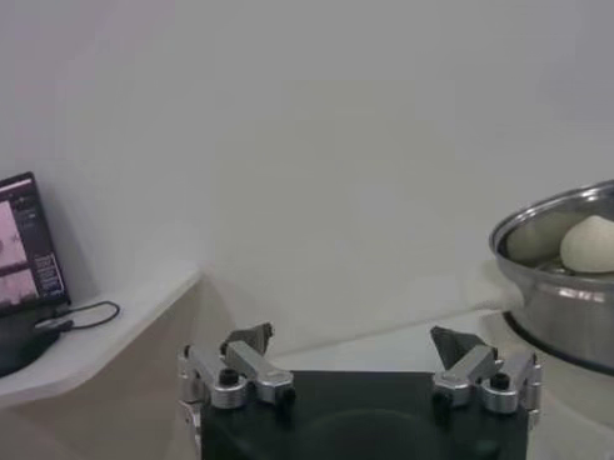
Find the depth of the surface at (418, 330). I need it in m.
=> Approx. 0.731 m.
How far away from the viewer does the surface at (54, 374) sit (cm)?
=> Approx. 46.8 cm.
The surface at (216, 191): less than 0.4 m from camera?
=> No.
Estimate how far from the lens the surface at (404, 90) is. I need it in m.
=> Approx. 0.674 m.
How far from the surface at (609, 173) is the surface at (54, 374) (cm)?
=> Approx. 82.7 cm.
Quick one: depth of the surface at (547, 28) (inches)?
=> Approx. 24.3 in.
